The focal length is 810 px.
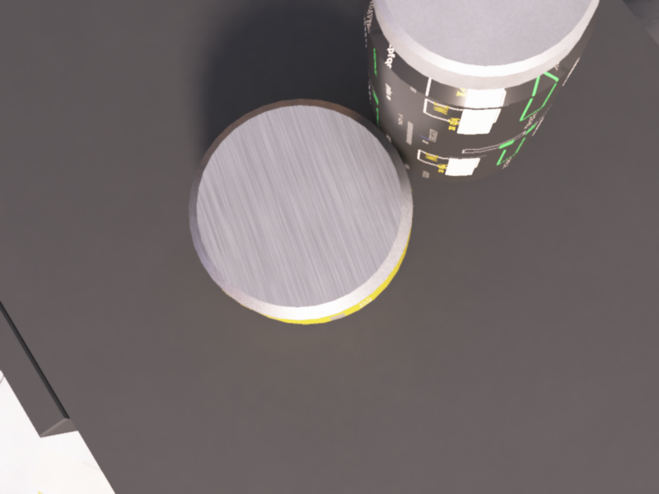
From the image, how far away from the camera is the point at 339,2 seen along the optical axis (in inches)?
13.82

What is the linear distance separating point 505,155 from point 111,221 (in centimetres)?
16.4

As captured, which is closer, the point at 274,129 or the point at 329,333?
the point at 274,129

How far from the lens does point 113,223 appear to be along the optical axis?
0.343 m

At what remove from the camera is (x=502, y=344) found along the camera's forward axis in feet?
1.063

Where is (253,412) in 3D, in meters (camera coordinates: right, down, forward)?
(-0.031, 0.067, 0.327)

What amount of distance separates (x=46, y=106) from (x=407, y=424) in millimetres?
205

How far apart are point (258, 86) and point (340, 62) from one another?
0.037 metres

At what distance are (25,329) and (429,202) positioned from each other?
176mm

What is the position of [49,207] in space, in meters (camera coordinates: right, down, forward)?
(-0.120, -0.017, 0.346)

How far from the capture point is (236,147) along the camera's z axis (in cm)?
30.8

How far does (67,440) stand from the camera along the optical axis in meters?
0.870

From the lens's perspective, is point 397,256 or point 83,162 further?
point 83,162

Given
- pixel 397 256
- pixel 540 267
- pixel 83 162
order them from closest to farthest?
pixel 397 256 → pixel 540 267 → pixel 83 162

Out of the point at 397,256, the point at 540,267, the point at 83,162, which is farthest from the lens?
the point at 83,162

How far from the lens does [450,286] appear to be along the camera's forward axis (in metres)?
0.329

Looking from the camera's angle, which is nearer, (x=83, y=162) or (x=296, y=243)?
(x=296, y=243)

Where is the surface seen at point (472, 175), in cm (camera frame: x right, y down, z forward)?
(5.6, -2.8, 32.0)

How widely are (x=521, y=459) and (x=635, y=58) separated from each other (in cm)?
17.1

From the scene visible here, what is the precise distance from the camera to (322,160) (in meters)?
0.305

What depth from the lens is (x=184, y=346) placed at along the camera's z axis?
0.333 meters

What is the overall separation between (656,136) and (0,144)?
0.277 meters

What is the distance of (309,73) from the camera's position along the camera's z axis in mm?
347
